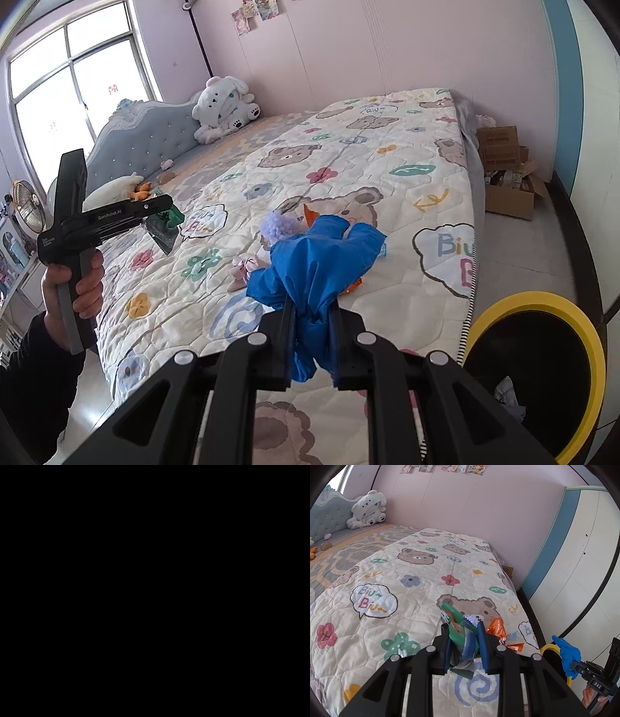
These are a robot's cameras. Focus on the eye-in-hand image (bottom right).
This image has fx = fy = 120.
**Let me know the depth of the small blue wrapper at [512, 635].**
35.2 centimetres.

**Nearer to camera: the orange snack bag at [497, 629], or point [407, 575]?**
The orange snack bag at [497, 629].

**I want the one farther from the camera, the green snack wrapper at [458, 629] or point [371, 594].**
Point [371, 594].

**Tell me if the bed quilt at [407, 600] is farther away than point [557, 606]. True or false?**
False.

